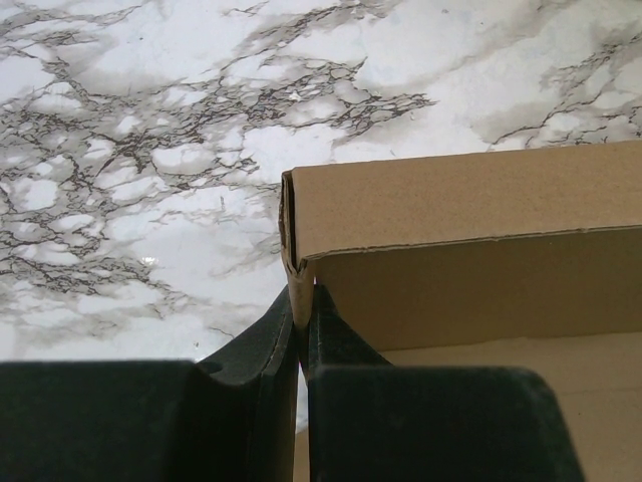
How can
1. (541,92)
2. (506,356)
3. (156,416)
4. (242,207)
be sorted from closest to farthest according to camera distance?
(156,416)
(506,356)
(242,207)
(541,92)

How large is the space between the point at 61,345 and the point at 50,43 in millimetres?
220

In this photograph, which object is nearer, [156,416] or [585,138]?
[156,416]

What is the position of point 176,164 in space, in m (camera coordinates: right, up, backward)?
(-0.093, 0.051, -0.246)

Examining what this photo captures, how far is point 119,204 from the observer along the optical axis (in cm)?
23.8

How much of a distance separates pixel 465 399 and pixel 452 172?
8.4cm

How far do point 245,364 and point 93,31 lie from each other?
315 mm

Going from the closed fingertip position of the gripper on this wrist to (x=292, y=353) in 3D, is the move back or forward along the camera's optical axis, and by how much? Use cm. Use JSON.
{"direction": "back", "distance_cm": 5.9}

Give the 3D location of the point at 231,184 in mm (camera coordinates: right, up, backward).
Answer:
(-57, 38, -240)

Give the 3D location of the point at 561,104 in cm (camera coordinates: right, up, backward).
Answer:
(15.4, 9.2, -25.3)

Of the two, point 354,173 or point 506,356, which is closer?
point 354,173

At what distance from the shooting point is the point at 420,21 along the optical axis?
10.98 inches

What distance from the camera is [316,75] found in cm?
26.5

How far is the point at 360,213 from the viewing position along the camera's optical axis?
0.324 ft

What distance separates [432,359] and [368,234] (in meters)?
0.128

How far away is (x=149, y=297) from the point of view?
8.61 inches

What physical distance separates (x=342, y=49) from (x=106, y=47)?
169 mm

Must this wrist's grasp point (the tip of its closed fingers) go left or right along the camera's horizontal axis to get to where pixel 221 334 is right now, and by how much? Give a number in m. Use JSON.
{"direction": "left", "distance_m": 0.049}

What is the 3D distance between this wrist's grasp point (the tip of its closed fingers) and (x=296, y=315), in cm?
4.1

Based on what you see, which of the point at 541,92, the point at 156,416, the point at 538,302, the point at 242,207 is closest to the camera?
the point at 156,416

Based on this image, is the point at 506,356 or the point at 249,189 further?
the point at 249,189

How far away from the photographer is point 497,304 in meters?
0.175

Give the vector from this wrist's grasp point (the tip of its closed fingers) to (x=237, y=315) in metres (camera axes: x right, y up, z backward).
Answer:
(-0.041, -0.019, -0.065)

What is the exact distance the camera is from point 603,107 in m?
0.251

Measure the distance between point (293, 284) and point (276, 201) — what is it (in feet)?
0.459

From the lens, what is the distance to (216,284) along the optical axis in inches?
8.66

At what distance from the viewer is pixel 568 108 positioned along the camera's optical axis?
0.252 m
